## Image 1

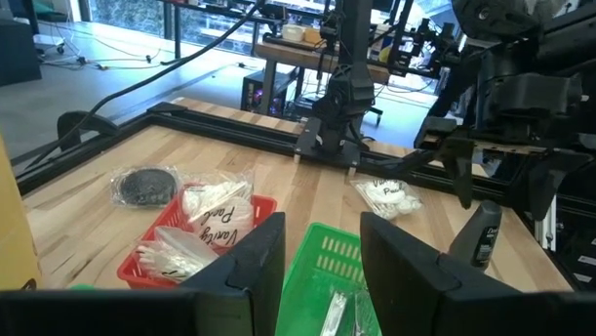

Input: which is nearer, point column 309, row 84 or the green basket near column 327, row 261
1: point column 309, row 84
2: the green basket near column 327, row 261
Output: 2
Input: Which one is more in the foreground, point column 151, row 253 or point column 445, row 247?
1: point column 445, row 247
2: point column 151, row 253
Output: 2
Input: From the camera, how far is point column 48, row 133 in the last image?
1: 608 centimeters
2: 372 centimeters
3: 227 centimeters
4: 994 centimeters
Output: 3
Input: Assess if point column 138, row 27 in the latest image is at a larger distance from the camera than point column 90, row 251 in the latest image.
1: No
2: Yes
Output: 2
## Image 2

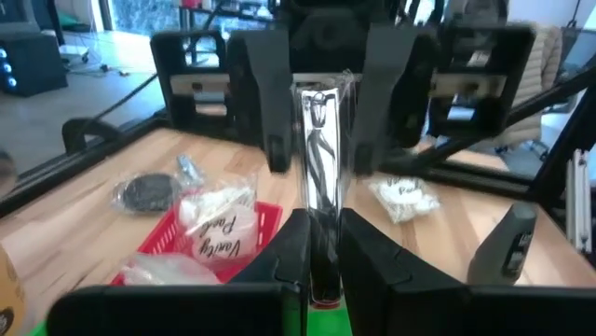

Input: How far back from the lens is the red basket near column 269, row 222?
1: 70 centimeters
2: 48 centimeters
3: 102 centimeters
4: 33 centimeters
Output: 4
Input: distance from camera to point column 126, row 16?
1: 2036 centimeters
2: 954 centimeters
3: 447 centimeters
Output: 3
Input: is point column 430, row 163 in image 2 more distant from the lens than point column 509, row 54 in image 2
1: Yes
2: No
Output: 1
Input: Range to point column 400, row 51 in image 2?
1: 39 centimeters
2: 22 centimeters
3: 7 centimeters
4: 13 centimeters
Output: 4
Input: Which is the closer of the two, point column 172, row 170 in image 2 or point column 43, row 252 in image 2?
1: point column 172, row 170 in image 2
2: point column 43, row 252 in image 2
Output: 2
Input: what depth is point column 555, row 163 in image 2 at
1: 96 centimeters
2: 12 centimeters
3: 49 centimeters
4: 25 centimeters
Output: 3
